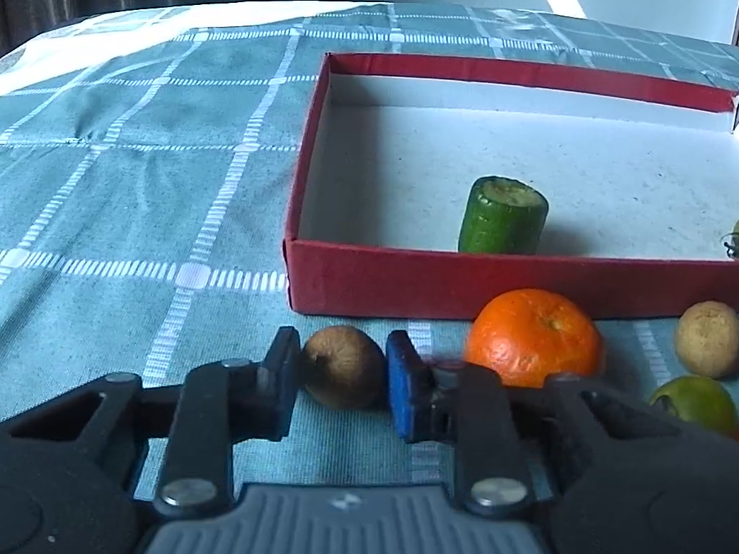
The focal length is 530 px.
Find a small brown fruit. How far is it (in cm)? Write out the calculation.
Pixel: (343, 366)
Opposite edges: (343, 410), (345, 325)
Size in pixels = sqrt((345 - 343)**2 + (410 - 325)**2) = 85 px
Real size ~ 2.4 cm
Depth = focal length * real size / size in pixels = 530 * 2.4 / 85 = 15.0 cm
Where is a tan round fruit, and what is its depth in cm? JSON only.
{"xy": [711, 338], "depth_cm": 14.4}
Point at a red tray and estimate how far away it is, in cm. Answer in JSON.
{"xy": [572, 281], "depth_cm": 16.1}
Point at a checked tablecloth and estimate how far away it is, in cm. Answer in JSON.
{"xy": [42, 204], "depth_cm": 23.5}
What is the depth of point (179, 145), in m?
0.288
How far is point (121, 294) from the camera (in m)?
0.187
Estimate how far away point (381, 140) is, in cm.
28.4
